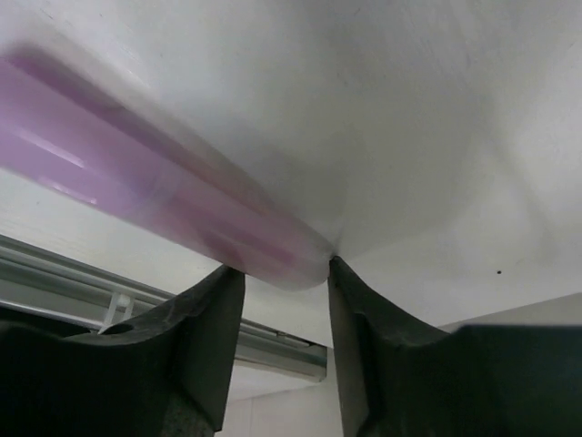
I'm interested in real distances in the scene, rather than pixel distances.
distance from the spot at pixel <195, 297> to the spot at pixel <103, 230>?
Roughly 5.5 cm.

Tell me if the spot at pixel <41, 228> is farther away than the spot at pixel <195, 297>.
yes

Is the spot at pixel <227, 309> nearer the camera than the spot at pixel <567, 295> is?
yes

